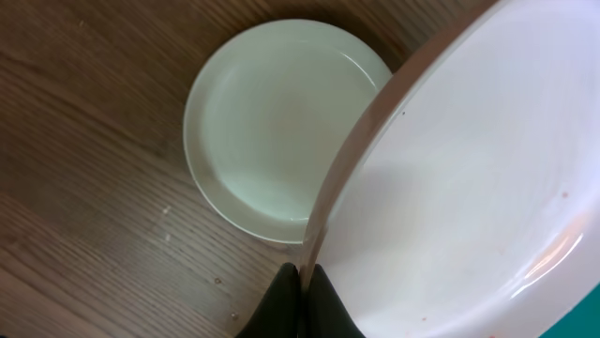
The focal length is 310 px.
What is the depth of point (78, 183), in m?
0.276
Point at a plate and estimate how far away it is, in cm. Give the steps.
Pixel: (288, 84)
Edge pixels: (220, 212), (322, 23)
Size in pixels = sqrt((322 - 220)^2 + (212 - 23)^2) = 215 px
Physical size ≈ 18.4 cm
Distance from the camera = focal length * physical size / size in pixels = 310 * 18.4 / 215 = 26.5 cm
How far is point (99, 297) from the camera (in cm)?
30.7
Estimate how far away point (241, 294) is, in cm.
31.6
